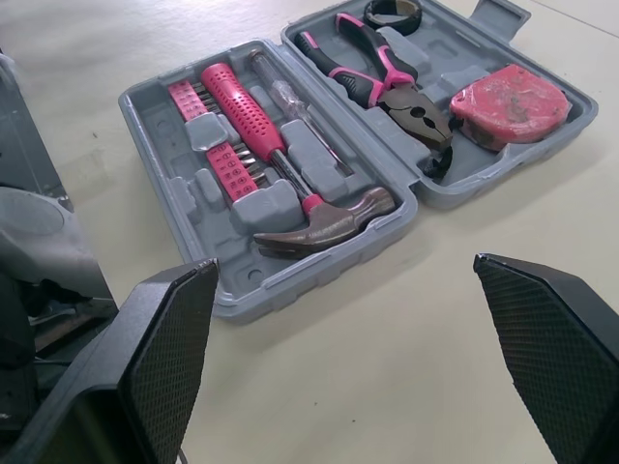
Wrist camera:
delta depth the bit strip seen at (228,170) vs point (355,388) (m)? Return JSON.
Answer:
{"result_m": 0.051}
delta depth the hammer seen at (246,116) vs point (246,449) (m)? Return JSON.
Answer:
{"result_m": 0.084}
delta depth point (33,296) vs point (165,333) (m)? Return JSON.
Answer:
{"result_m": 0.296}
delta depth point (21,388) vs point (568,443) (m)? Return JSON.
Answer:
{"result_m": 0.210}
